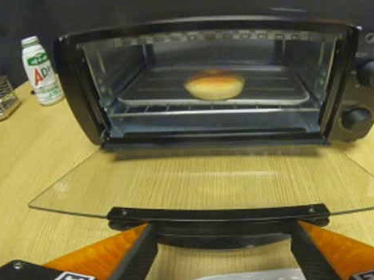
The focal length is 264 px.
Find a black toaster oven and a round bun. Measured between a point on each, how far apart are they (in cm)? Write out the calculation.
Black toaster oven: at (362, 81), depth: about 25.1 cm
Round bun: at (214, 86), depth: about 30.4 cm
Offset across the image: about 16.1 cm
Depth offset = 30.4 - 25.1 = 5.3 cm
Straight-line distance = sqrt(offset across the image^2 + depth offset^2) = sqrt(16.1^2 + 5.3^2) = 16.9 cm
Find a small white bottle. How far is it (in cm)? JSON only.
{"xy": [41, 72], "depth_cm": 44.2}
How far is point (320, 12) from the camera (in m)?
0.678
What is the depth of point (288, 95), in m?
0.332
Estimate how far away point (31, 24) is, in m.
0.694
